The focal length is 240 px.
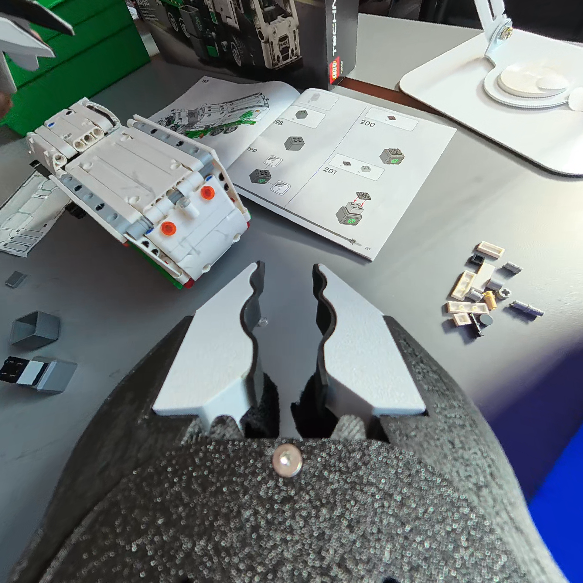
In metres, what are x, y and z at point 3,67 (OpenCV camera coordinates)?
(-0.247, -0.192, 0.210)

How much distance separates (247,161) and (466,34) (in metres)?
0.34

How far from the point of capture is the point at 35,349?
219 millimetres

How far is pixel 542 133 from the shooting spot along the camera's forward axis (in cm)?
22.3

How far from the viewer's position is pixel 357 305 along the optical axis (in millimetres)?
100

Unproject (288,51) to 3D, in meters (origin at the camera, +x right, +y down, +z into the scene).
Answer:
(-0.004, -0.295, 0.301)

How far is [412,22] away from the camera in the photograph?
1.174 feet

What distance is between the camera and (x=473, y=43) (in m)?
0.30

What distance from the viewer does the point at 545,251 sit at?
180mm

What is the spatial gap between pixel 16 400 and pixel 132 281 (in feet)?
0.42

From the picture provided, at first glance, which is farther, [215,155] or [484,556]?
[215,155]

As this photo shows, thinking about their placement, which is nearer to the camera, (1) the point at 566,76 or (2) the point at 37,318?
(2) the point at 37,318

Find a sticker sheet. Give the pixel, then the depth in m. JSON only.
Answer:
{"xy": [22, 221], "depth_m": 0.306}

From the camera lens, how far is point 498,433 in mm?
139

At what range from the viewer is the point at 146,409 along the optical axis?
0.206ft

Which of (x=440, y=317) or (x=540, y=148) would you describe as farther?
(x=540, y=148)

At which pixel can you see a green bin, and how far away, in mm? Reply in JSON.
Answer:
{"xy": [72, 56], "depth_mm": 391}

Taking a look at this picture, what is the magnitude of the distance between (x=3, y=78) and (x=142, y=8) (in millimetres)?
306

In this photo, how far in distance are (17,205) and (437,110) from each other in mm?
532

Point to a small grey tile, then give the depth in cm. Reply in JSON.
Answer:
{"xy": [15, 279], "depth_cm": 26.0}
